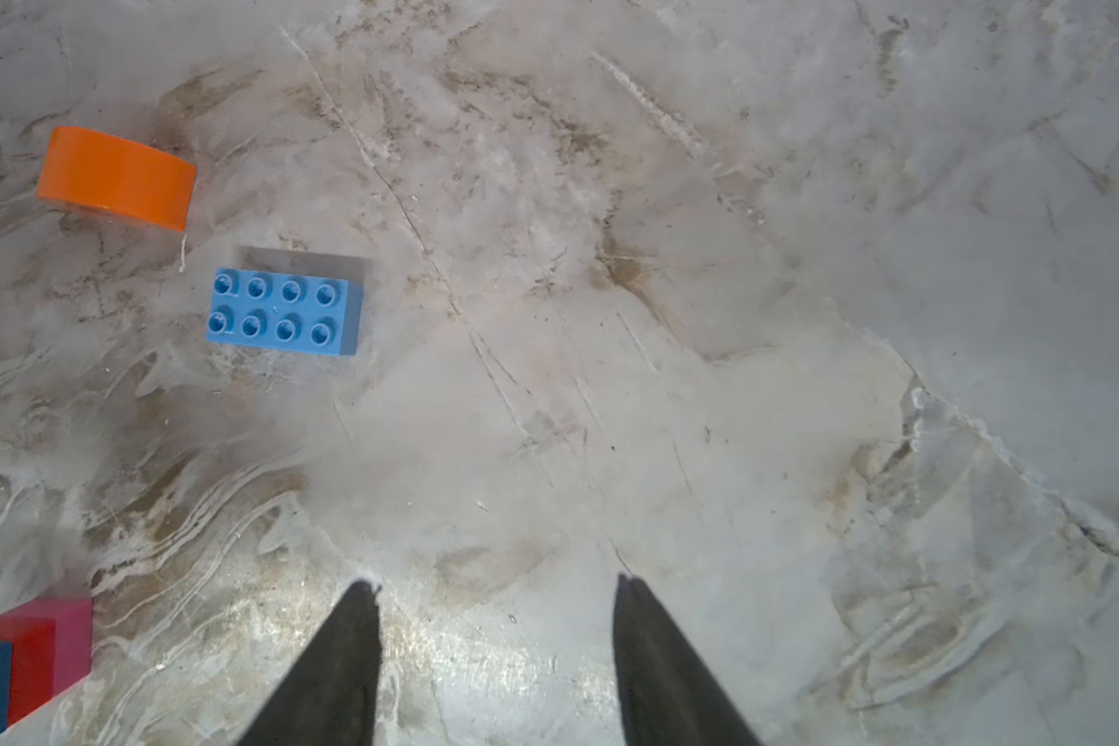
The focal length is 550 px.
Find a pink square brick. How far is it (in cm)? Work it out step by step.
Position in the image: (66, 610)
Edges: (39, 598), (88, 671)
Apparent size = sqrt((88 - 39)^2 + (671 - 598)^2) = 88 px
Physical size: about 3.9 cm
Depth = focal length * physical size / apparent size = 550 * 3.9 / 88 = 24.4 cm
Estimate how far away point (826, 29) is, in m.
0.25
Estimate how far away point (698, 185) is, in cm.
25.1
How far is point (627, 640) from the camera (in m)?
0.09
